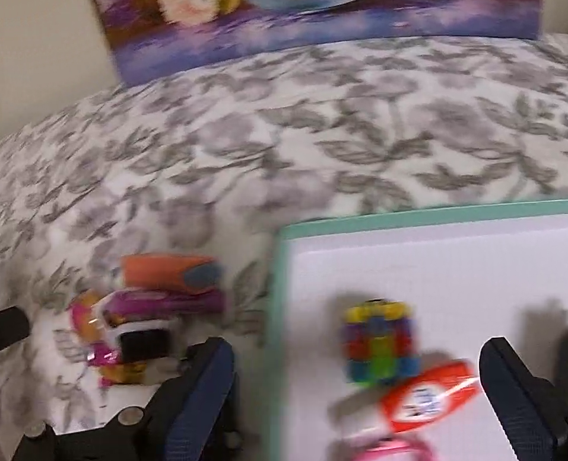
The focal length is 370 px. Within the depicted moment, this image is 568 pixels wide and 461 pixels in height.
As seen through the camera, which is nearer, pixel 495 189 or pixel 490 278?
pixel 490 278

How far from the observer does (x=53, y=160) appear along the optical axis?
1.482 ft

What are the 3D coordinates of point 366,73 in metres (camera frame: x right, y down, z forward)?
(0.080, -0.164, 0.346)

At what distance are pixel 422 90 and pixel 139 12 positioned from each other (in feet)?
1.257

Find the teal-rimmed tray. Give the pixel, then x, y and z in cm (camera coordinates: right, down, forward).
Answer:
[476, 213], at (11.7, -1.1, 20.1)

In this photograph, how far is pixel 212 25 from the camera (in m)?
0.411

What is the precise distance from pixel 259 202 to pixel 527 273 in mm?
200

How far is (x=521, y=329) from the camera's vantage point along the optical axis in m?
0.174

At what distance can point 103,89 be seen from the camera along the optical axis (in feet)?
1.741

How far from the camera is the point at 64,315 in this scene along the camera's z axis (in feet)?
0.928

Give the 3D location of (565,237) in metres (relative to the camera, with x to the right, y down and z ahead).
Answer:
(0.189, 0.003, 0.193)

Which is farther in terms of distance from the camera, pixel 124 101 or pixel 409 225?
pixel 124 101

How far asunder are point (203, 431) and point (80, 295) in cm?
26.2

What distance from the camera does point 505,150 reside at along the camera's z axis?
0.249 m

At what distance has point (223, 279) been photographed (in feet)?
0.837

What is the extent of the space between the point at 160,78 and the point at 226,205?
30.1 centimetres

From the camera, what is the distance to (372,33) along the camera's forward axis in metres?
0.385

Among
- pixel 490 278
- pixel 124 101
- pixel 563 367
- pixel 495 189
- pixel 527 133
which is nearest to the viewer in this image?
pixel 563 367
